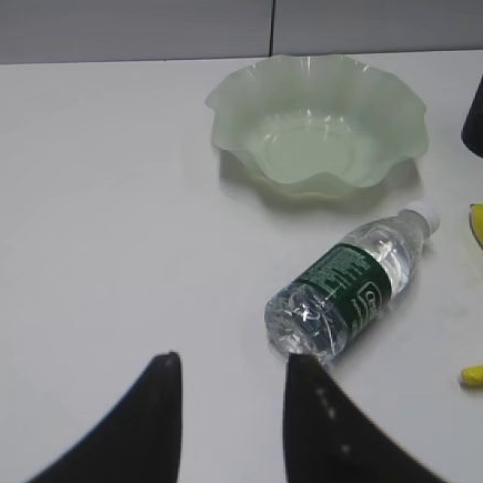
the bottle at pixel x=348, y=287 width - 2.3 in
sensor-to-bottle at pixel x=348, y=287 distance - 14.7 in
